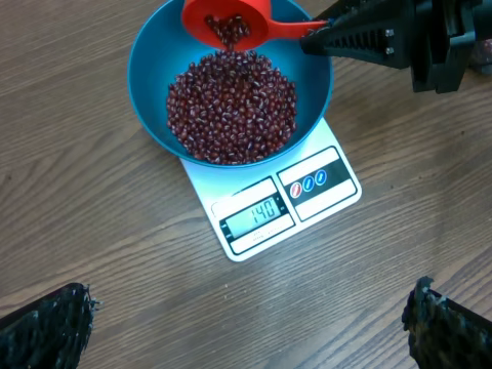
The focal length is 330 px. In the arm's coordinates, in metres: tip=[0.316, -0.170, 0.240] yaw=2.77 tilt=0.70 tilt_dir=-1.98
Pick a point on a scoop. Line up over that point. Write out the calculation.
Scoop: at (267, 30)
Where the gripper would land: (245, 278)
Gap right in the picture ≈ 0.012 m
Gap up in the picture ≈ 0.178 m
Picture right, in the arm's axes = (cos(yaw), sin(yaw)) = (cos(2.77), sin(2.77)) = (-0.932, 0.363)
Picture up, in the arm's axes = (-sin(yaw), cos(yaw)) = (-0.363, -0.932)
Move = gap right · picture right + gap up · picture up = 0.012 · (-0.932, 0.363) + 0.178 · (-0.363, -0.932) = (-0.076, -0.162) m
Target = tip + move = (0.316, -0.170) + (-0.076, -0.162) = (0.240, -0.332) m
Length of the move = √((-0.076)² + (-0.162)²) = 0.179 m
Lined up before the move (within 0.02 m)? 0.179 ≥ 0.02, so no
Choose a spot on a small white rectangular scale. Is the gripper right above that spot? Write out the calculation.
Small white rectangular scale: at (269, 199)
Where the gripper would land: (245, 278)
Gap right in the picture ≈ 0.022 m
Gap up in the picture ≈ 0.077 m
Picture right, in the arm's axes = (cos(yaw), sin(yaw)) = (cos(2.77), sin(2.77)) = (-0.932, 0.363)
Picture up, in the arm's axes = (-sin(yaw), cos(yaw)) = (-0.363, -0.932)
Move = gap right · picture right + gap up · picture up = 0.022 · (-0.932, 0.363) + 0.077 · (-0.363, -0.932) = (-0.048, -0.064) m
Target = tip + move = (0.316, -0.170) + (-0.048, -0.064) = (0.268, -0.234) m
Length of the move = √((-0.048)² + (-0.064)²) = 0.080 m
Lined up (within 0.02 m)? 0.080 ≥ 0.02, so no
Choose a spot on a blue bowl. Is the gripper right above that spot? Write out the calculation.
Blue bowl: at (166, 47)
Where the gripper would land: (245, 278)
Gap right in the picture ≈ -0.077 m
Gap up in the picture ≈ 0.207 m
Picture right, in the arm's axes = (cos(yaw), sin(yaw)) = (cos(2.77), sin(2.77)) = (-0.932, 0.363)
Picture up, in the arm's axes = (-sin(yaw), cos(yaw)) = (-0.363, -0.932)
Move = gap right · picture right + gap up · picture up = -0.077 · (-0.932, 0.363) + 0.207 · (-0.363, -0.932) = (-0.003, -0.221) m
Target = tip + move = (0.316, -0.170) + (-0.003, -0.221) = (0.313, -0.391) m
Length of the move = √((-0.003)² + (-0.221)²) = 0.221 m
Lined up (within 0.02 m)? 0.221 ≥ 0.02, so no
